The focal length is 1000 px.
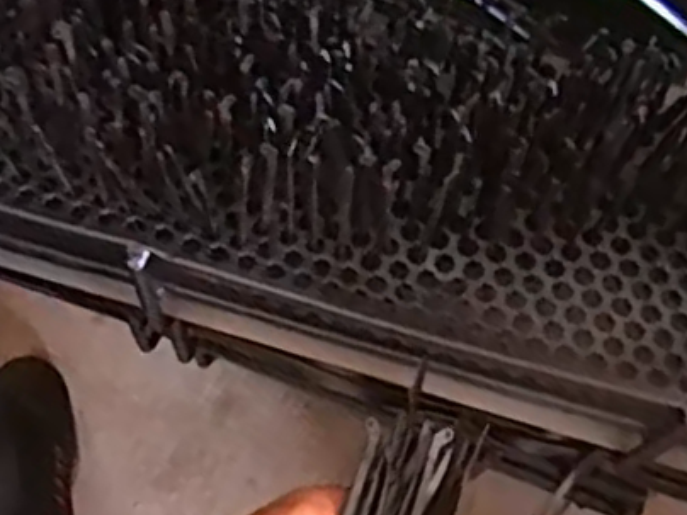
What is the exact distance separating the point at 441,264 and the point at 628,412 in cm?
9.4

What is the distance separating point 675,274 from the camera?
400 millimetres

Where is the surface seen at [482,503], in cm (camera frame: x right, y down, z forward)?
(10.7, 19.2, 76.8)

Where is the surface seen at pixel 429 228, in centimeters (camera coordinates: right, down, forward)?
(3.5, -1.1, 40.8)

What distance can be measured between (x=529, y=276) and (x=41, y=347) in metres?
0.567

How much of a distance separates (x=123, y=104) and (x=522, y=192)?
163 millimetres

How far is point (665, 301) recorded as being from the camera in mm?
395

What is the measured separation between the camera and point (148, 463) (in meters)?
0.806

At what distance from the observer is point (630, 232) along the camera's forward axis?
407 mm

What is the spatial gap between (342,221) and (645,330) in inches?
4.97

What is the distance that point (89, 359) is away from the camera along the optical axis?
32.28 inches

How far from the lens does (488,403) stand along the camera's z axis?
0.441 meters

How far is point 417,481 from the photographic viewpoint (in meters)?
0.363

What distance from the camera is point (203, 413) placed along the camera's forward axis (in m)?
0.809

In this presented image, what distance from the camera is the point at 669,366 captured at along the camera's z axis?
0.382m

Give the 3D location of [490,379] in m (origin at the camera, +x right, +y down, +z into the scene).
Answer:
(0.062, 0.052, 0.423)
